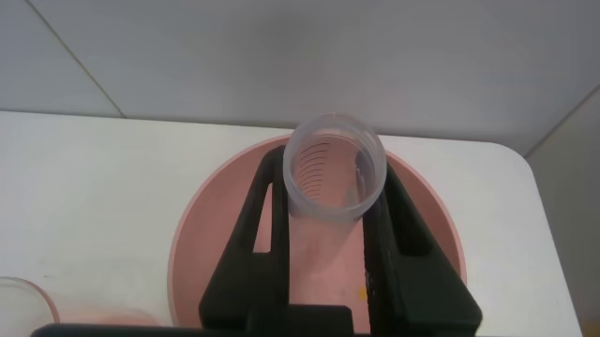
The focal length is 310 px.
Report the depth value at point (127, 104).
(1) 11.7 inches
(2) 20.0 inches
(1)
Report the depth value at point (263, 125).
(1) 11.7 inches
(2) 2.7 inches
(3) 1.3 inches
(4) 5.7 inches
(1)
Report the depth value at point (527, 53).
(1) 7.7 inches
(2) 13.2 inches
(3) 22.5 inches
(1)
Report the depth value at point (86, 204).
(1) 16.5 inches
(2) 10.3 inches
(2)
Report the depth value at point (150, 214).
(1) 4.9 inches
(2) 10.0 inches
(2)
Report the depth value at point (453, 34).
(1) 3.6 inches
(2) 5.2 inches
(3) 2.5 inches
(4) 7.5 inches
(4)
